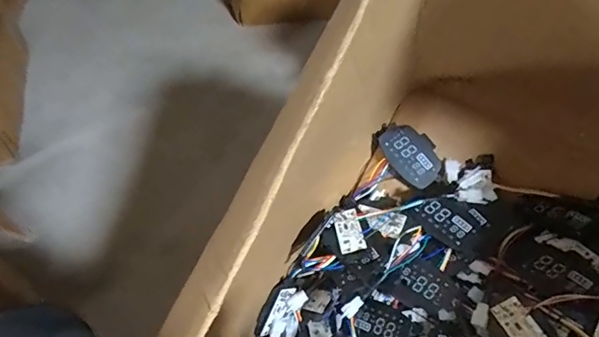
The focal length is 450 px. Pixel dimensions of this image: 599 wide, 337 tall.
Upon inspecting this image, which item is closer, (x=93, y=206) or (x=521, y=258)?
(x=521, y=258)

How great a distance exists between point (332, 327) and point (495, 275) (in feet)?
0.785

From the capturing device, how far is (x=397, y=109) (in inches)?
29.69

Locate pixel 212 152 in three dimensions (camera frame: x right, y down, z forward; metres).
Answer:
(-0.263, -0.047, 1.342)

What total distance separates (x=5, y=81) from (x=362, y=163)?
0.818 meters

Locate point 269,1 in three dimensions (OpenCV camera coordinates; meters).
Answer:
(-0.092, -0.487, 1.340)

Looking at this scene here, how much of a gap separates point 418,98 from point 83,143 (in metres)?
0.826

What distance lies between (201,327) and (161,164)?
1025mm

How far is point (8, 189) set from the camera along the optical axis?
1.033m

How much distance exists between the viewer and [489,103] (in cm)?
74.4

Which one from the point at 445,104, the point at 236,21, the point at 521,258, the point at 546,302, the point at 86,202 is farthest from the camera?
the point at 236,21

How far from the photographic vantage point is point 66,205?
1136 mm

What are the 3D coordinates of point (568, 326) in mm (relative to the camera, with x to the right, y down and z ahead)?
(321, 191, 559)

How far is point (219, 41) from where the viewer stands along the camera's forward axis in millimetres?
1377

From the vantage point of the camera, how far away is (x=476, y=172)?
2.280 ft

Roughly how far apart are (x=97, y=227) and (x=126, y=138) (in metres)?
0.263

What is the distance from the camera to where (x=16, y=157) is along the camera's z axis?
3.416 ft

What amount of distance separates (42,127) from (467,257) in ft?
3.295

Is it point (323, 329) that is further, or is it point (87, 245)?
point (87, 245)

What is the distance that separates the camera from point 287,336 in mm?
707

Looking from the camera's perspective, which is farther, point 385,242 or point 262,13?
point 262,13

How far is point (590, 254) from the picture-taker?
2.025 feet

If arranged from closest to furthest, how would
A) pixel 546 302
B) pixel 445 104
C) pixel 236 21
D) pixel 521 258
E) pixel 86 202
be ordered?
pixel 546 302 → pixel 521 258 → pixel 445 104 → pixel 86 202 → pixel 236 21
